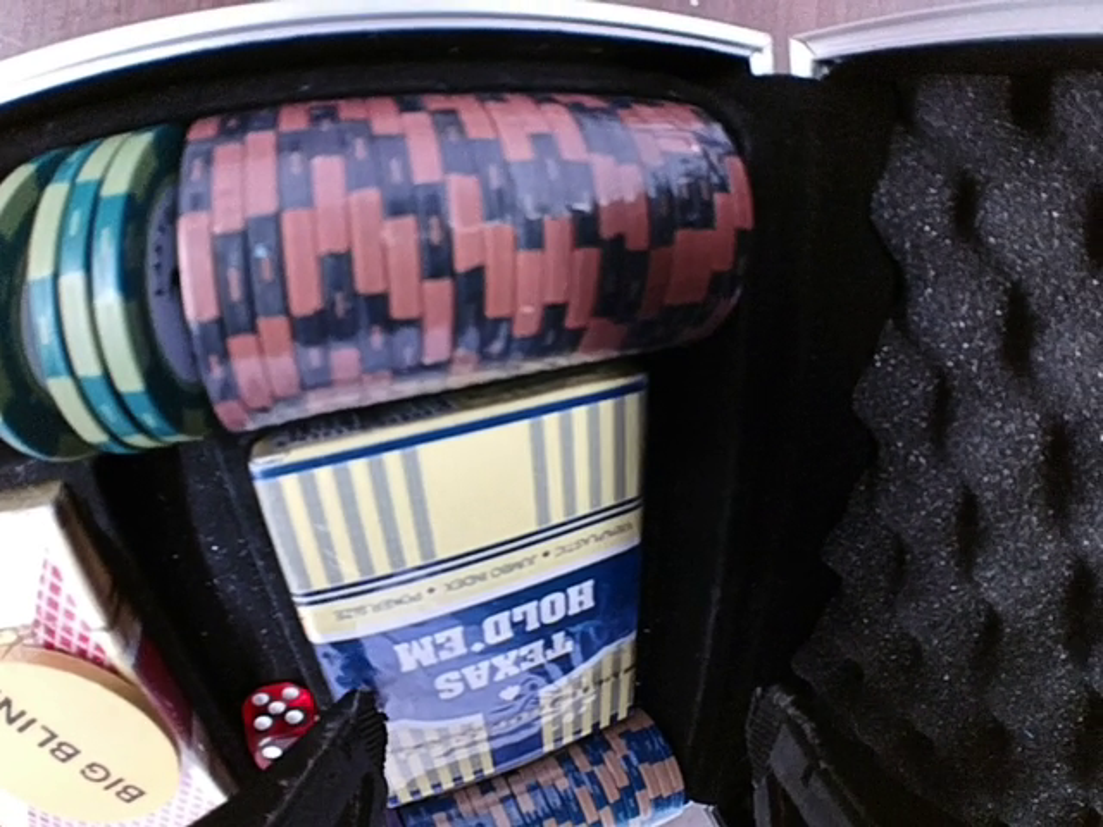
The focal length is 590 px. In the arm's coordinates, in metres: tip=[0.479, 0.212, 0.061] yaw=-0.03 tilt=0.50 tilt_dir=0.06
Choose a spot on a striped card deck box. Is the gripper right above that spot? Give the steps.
Striped card deck box: at (466, 567)
Where the gripper would land: (524, 659)
Gap right in the picture ≈ -0.010 m
Gap up in the picture ≈ 0.027 m
Picture right, in the arm's axes = (cos(yaw), sin(yaw)) = (cos(-0.03), sin(-0.03)) = (1.000, -0.030)
Picture up, in the arm's axes = (-sin(yaw), cos(yaw)) = (0.030, 1.000)
Move = gap right · picture right + gap up · picture up = -0.010 · (1.000, -0.030) + 0.027 · (0.030, 1.000) = (-0.009, 0.027) m
Goal = tip + move = (0.479, 0.212) + (-0.009, 0.027) = (0.470, 0.239) m
Distance to move = √((-0.009)² + 0.027²) = 0.028 m
Lined up (within 0.02 m)? 0.028 ≥ 0.02, so no
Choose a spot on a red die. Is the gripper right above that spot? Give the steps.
Red die: at (276, 710)
Where the gripper would land: (524, 659)
Gap right in the picture ≈ -0.052 m
Gap up in the picture ≈ -0.009 m
Picture right, in the arm's axes = (cos(yaw), sin(yaw)) = (cos(-0.03), sin(-0.03)) = (1.000, -0.030)
Picture up, in the arm's axes = (-sin(yaw), cos(yaw)) = (0.030, 1.000)
Move = gap right · picture right + gap up · picture up = -0.052 · (1.000, -0.030) + (-0.009) · (0.030, 1.000) = (-0.052, -0.007) m
Goal = tip + move = (0.479, 0.212) + (-0.052, -0.007) = (0.427, 0.205) m
Distance to move = √((-0.052)² + (-0.007)²) = 0.052 m
Lined up (within 0.02 m)? 0.052 ≥ 0.02, so no
